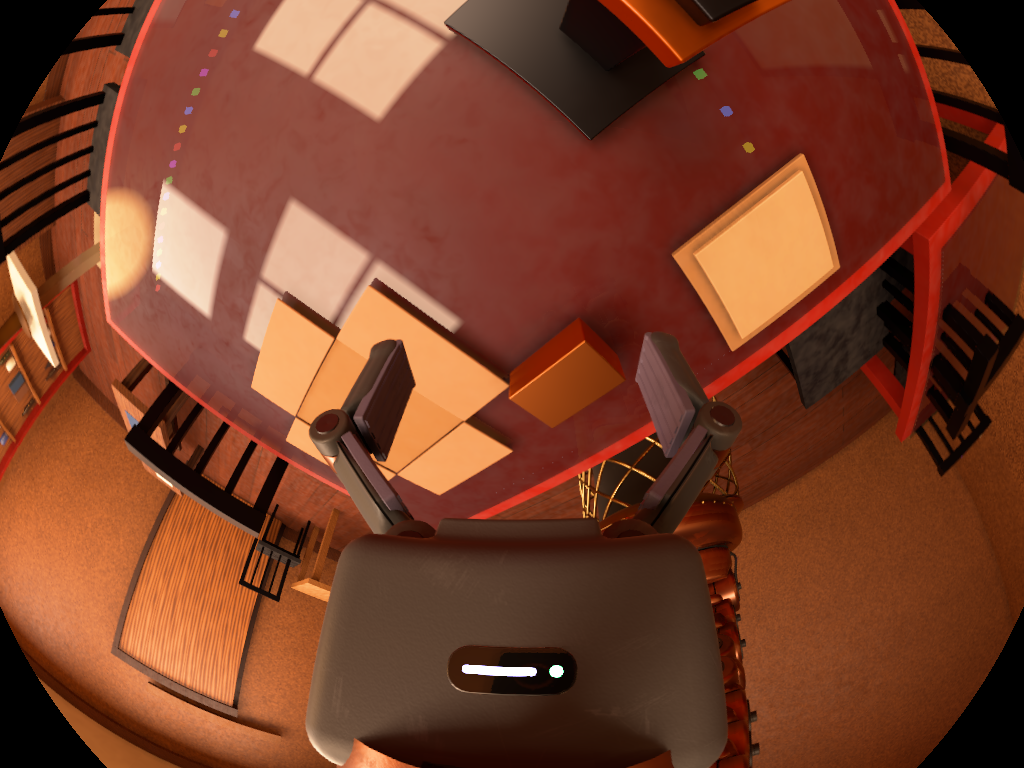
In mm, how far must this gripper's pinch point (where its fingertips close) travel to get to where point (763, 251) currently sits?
350

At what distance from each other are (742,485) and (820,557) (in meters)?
0.979

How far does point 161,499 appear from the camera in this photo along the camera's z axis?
194.2 cm

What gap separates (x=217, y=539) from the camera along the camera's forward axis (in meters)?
2.156

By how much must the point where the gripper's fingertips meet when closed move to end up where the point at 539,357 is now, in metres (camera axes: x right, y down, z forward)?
(0.028, -0.021, 0.267)

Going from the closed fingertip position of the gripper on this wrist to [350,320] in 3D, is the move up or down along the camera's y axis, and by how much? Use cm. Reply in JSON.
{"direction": "up", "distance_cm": 6.8}

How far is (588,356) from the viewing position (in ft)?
1.182

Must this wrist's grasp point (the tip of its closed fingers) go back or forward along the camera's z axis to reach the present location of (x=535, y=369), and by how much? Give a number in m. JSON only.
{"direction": "forward", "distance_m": 0.259}

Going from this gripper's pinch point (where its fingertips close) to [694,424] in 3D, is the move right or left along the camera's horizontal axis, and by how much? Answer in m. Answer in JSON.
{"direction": "right", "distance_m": 0.052}

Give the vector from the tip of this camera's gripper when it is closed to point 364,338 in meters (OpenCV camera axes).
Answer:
(-0.192, -0.047, 0.261)

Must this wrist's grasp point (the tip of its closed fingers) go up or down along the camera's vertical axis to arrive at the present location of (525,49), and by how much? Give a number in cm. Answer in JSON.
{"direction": "up", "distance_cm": 27.6}

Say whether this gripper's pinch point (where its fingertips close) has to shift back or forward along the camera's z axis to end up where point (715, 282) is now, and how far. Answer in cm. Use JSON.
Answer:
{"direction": "forward", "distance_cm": 18.6}

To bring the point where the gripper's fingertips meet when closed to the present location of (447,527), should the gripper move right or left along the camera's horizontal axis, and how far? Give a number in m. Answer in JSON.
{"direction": "left", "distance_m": 0.017}

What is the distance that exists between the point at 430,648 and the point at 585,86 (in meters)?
0.353

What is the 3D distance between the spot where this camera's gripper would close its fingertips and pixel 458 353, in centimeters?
28.5

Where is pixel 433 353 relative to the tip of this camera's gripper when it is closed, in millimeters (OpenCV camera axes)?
(-103, -27, 275)

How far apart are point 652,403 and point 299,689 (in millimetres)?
4178

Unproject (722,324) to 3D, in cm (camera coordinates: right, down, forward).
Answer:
(27.0, -7.6, 36.8)

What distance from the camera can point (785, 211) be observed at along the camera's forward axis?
25.1cm

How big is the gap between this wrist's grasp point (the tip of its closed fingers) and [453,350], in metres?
0.284
